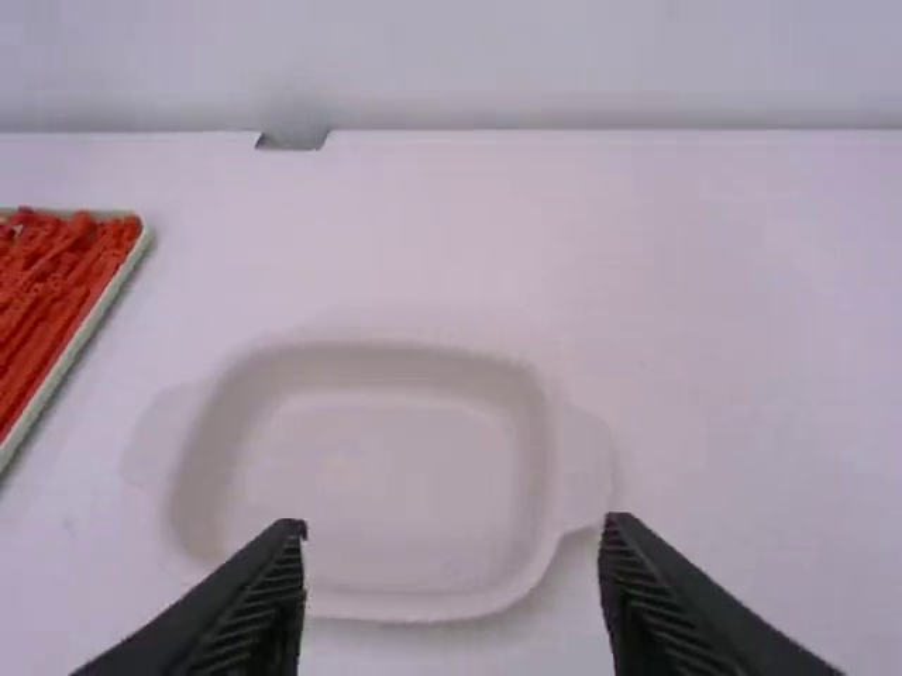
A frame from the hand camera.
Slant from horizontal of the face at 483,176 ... 0 degrees
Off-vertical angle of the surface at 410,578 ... 81 degrees
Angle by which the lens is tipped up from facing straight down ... 38 degrees
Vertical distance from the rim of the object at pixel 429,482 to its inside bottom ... 4 cm
